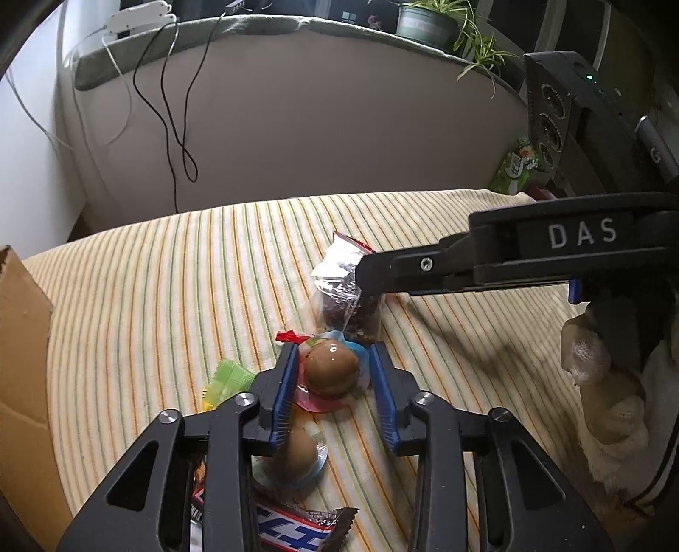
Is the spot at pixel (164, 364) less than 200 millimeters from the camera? yes
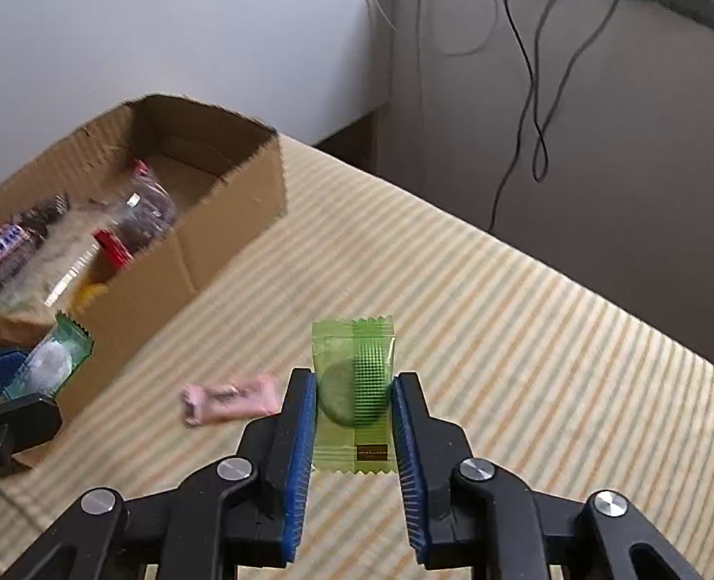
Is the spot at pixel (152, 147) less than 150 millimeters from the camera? no
